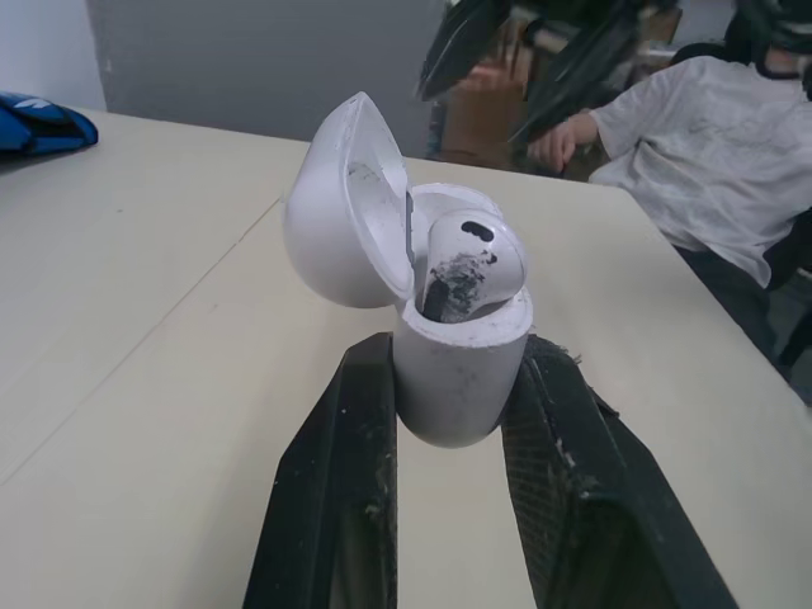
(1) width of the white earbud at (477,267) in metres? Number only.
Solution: 0.014
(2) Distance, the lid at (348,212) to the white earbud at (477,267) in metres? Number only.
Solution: 0.019
